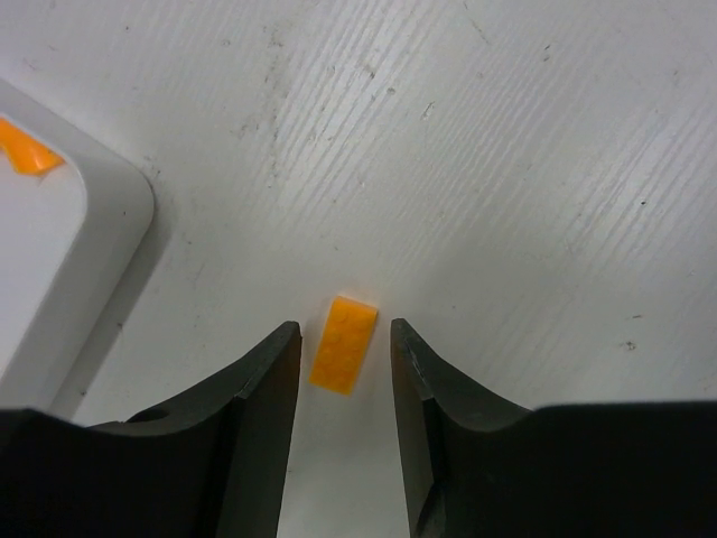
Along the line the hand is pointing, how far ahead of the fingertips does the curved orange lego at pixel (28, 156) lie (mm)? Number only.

52

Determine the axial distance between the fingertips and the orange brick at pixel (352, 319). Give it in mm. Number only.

6

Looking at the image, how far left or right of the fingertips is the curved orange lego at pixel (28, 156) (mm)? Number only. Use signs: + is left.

114

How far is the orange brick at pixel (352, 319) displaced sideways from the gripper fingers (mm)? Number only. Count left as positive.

-2

